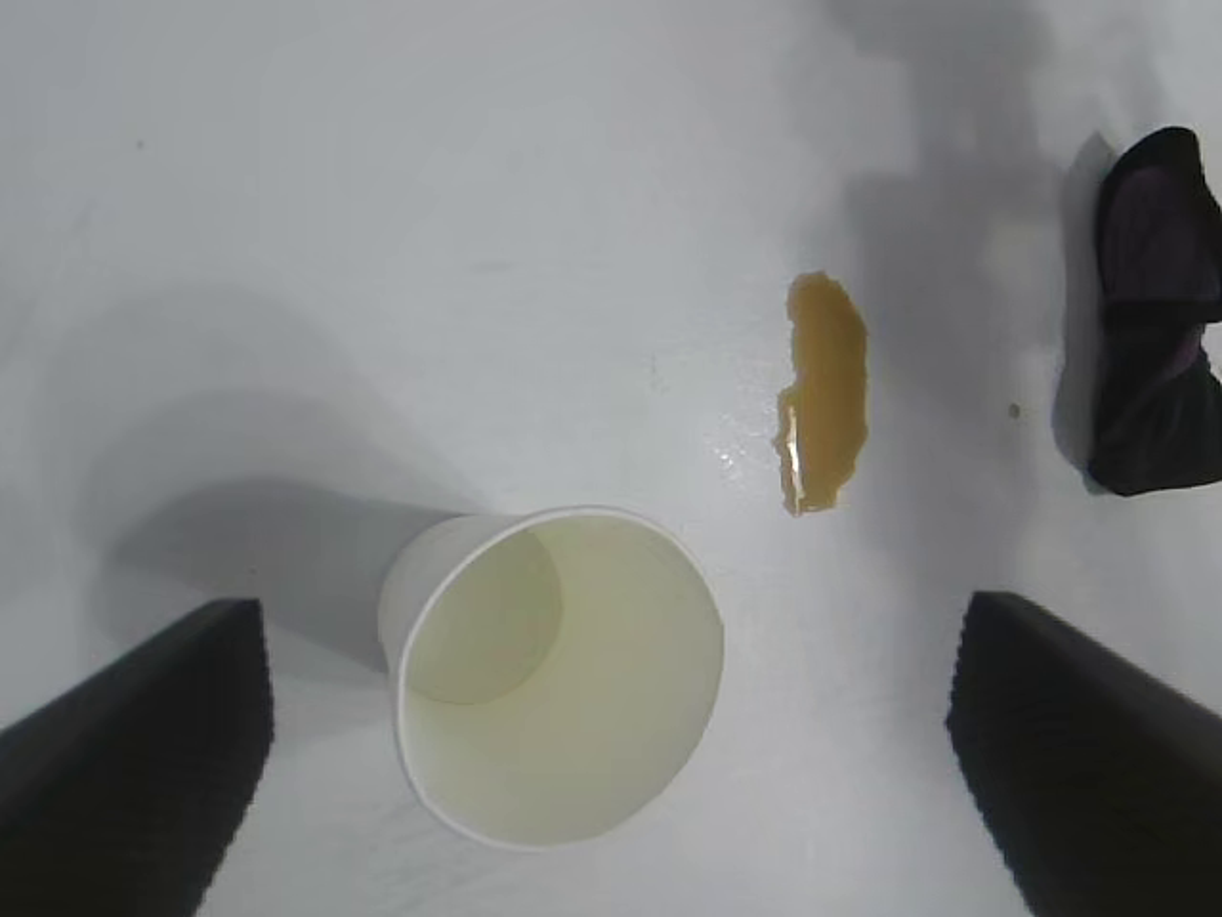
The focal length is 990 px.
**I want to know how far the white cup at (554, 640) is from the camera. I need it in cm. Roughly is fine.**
Approximately 27 cm.

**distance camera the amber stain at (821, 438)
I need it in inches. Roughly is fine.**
The amber stain at (821, 438) sits about 12 in away.

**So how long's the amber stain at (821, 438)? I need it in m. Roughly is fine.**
Maybe 0.07 m.

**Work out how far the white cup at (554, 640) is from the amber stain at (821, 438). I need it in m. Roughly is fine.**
approx 0.11 m

